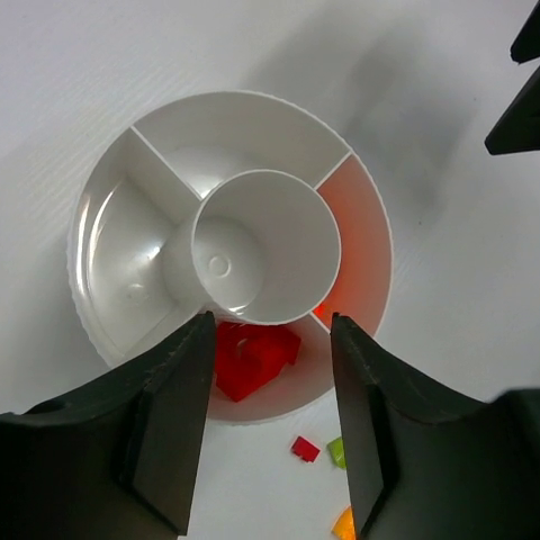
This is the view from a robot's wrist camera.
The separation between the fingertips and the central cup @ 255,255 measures 117 millimeters.
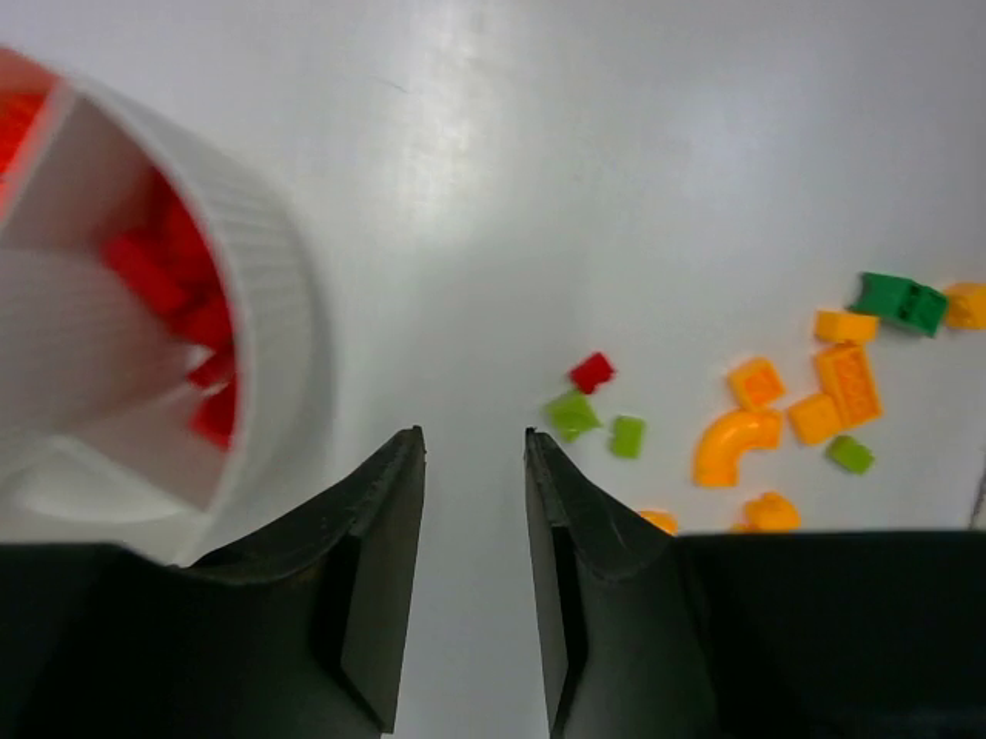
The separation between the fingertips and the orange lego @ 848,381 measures 172 millimeters.
